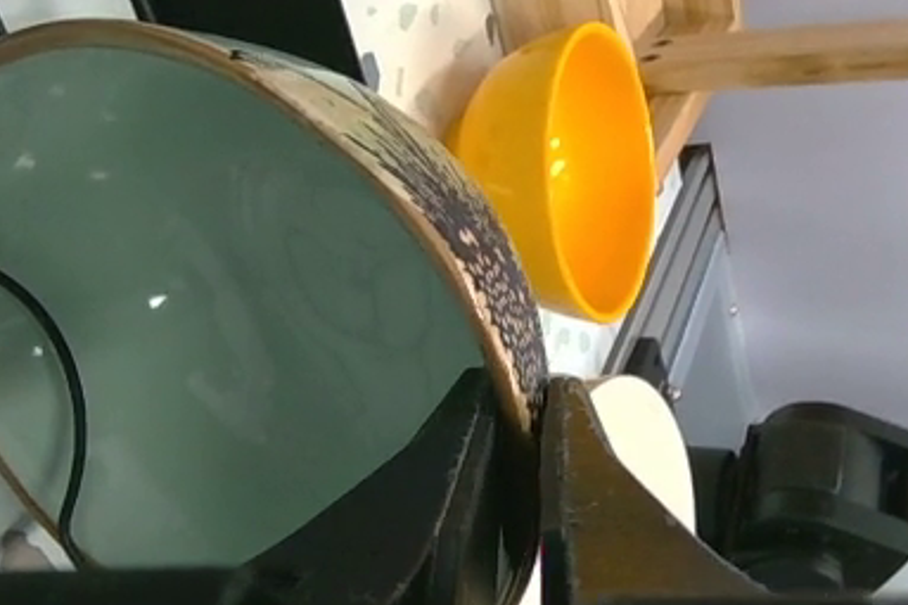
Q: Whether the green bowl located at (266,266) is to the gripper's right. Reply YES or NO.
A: NO
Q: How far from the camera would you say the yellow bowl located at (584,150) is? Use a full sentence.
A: The estimated depth of the yellow bowl located at (584,150) from the camera is 15.3 in.
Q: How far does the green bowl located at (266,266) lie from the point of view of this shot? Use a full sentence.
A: The camera's distance to the green bowl located at (266,266) comes out to 6.8 in.
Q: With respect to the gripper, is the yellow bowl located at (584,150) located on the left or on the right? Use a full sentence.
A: The yellow bowl located at (584,150) is positioned to the gripper's right.
